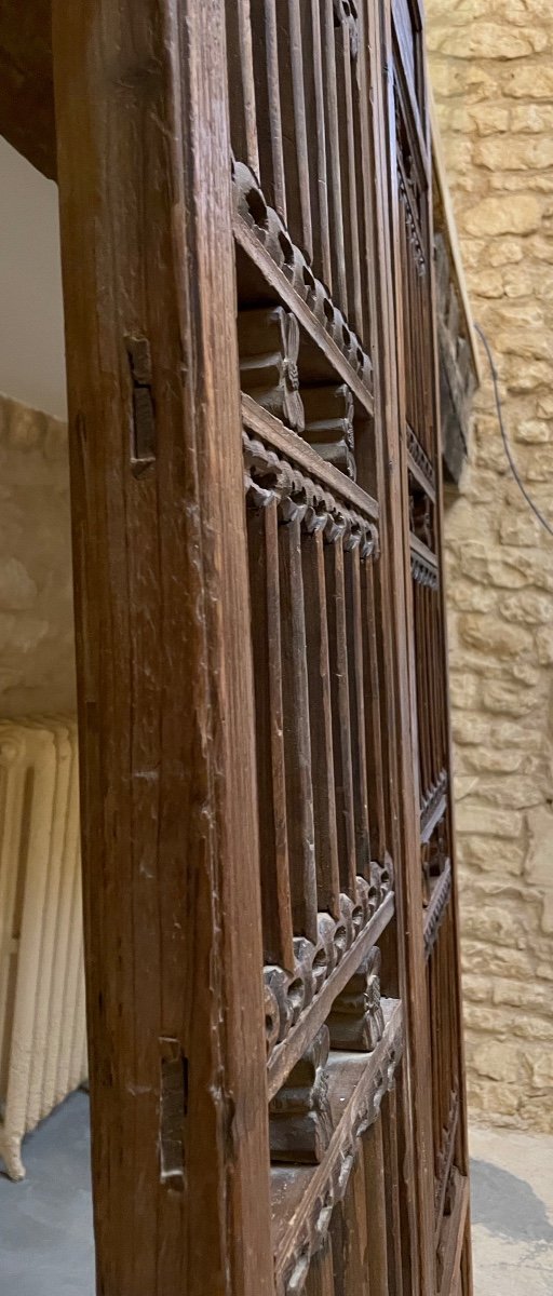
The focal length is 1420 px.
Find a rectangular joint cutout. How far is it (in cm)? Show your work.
Position in the image: (173, 1114)
Edge pixels: (173, 1039), (173, 1187)
Apparent size = 1187 - 1039 = 148 px
Real size ~ 8.5 cm
Depth = focal length * real size / apparent size = 1420 * 8.5 / 148 = 81.6 cm
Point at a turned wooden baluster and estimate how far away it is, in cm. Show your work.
Position in the image: (271, 737)
Edge pixels: (264, 507), (282, 966)
Apparent size = sqrt((282 - 264)**2 + (966 - 507)**2) = 459 px
Real size ~ 33.0 cm
Depth = focal length * real size / apparent size = 1420 * 33.0 / 459 = 102.1 cm
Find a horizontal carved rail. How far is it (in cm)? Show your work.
Position in the image: (298, 287)
Edge pixels: (235, 163), (373, 409)
Apparent size = sqrt((373 - 235)**2 + (409 - 163)**2) = 282 px
Real size ~ 21.7 cm
Depth = focal length * real size / apparent size = 1420 * 21.7 / 282 = 109.3 cm
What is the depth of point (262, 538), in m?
1.02
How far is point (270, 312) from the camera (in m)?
1.04
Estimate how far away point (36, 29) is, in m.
1.05
